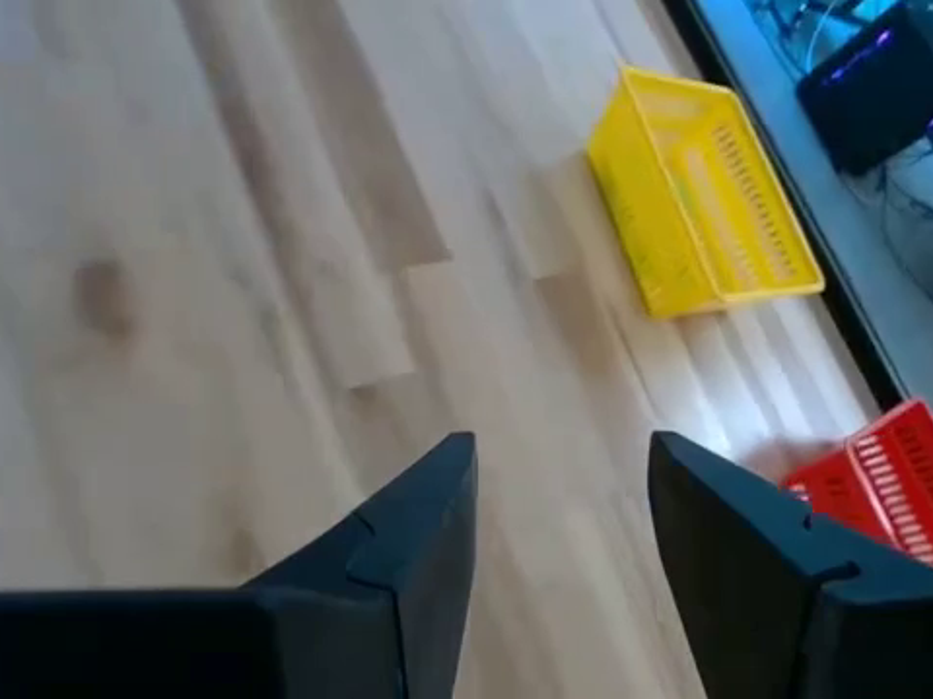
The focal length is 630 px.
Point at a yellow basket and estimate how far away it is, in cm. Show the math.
Location: (731, 233)
Edge pixels: (648, 72), (738, 301)
Size in pixels = √((738 - 648)² + (301 - 72)²) = 246 px
True size ≈ 16.0 cm
Depth = focal length × true size / size in pixels = 630 × 16.0 / 246 = 41.0 cm
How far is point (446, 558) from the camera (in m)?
0.075
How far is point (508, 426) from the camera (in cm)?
30.1
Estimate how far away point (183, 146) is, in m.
0.267
